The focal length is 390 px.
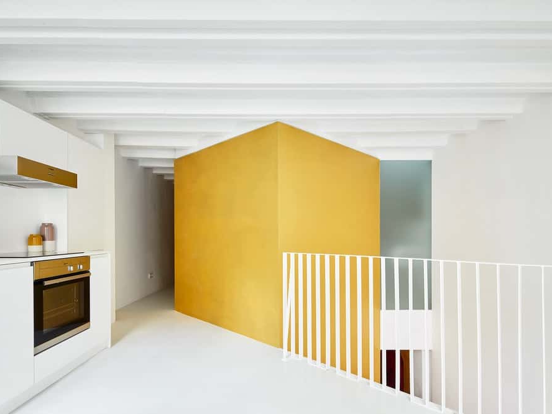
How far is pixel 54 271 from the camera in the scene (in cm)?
301

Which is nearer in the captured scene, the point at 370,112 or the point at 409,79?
the point at 409,79

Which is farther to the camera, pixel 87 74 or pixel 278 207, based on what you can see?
pixel 278 207

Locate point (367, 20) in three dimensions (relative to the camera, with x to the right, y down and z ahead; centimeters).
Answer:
(52, -108, 223)

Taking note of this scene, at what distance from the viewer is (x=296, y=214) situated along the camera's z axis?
14.6ft

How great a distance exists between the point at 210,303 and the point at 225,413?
8.83ft

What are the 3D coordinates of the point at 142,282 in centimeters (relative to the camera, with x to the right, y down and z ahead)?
(-252, 143, 736)

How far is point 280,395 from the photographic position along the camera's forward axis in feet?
9.31

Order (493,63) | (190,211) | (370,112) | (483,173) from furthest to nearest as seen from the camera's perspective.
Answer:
(190,211), (483,173), (370,112), (493,63)

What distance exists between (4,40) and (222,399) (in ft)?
9.17

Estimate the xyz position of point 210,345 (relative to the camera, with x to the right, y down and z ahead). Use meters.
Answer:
(-0.69, 1.47, 4.11)

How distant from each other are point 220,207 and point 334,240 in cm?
153

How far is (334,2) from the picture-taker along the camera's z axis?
2220 millimetres

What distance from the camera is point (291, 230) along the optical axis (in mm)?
4378

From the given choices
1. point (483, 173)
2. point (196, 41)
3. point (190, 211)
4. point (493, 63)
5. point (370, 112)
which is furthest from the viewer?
point (190, 211)

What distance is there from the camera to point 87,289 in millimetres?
3526

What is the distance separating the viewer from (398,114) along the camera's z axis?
12.7ft

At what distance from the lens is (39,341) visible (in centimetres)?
278

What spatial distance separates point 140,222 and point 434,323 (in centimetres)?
536

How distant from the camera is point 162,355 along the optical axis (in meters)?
3.77

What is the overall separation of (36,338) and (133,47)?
2.17 meters

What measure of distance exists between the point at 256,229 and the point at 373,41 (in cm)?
257

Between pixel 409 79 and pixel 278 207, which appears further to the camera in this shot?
pixel 278 207
